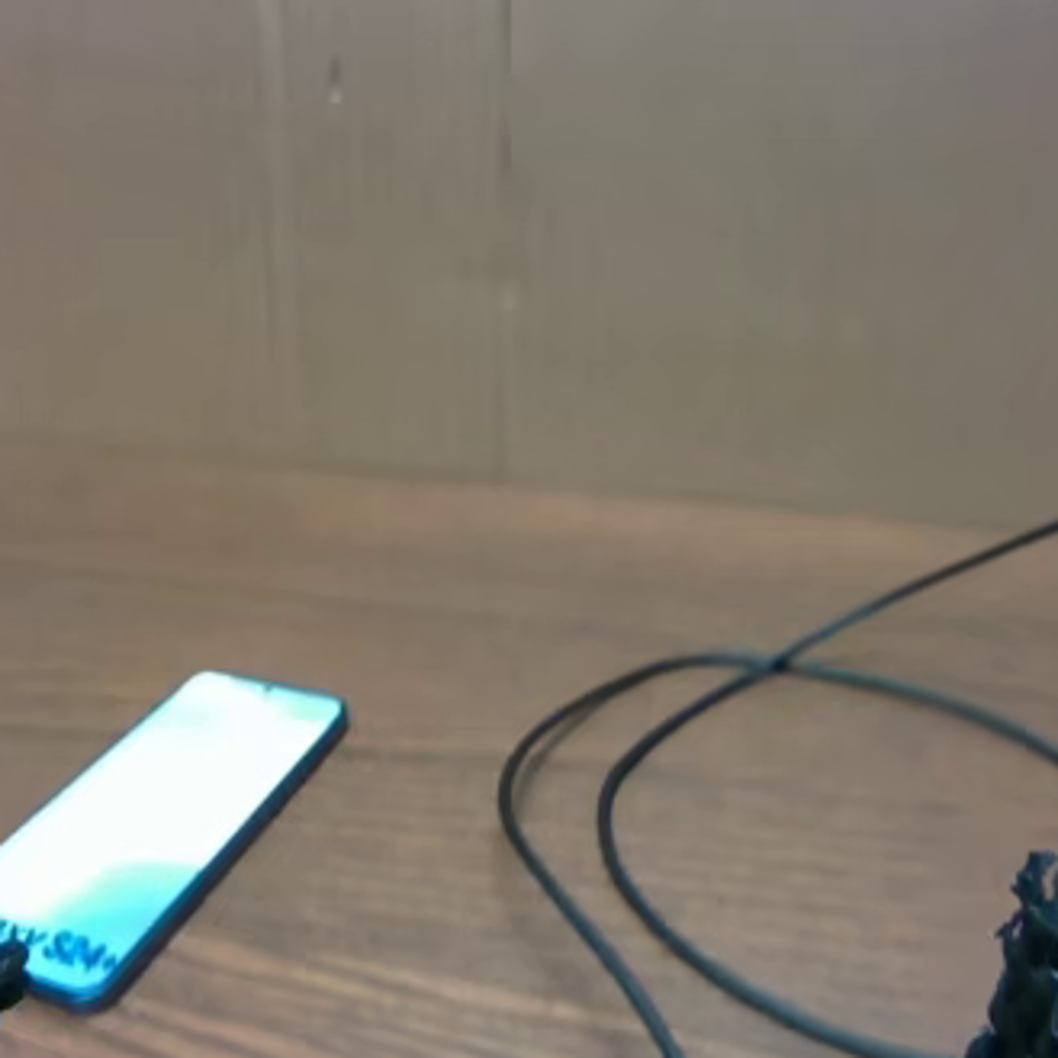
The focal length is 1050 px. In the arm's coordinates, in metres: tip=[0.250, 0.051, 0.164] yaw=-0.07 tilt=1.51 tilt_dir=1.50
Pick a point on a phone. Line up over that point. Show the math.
Phone: pixel (101, 873)
Where the gripper would land: below the image
Offset right in the image ≈ -0.132 m
Offset up in the image ≈ 0.186 m
Image right, in the arm's axes = (cos(yaw), sin(yaw)) = (cos(-0.07), sin(-0.07)) = (0.998, -0.070)
Image up, in the arm's axes = (-sin(yaw), cos(yaw)) = (0.070, 0.998)
Move = offset right × image right + offset up × image up = -0.132 × (0.998, -0.070) + 0.186 × (0.070, 0.998) = (-0.119, 0.195) m
New position = tip + move = (0.250, 0.051) + (-0.119, 0.195) = (0.131, 0.246) m
Length of the move = √((-0.119)² + 0.195²) = 0.228 m
Lined up already (within 0.02 m)? 0.228 ≥ 0.02, so no
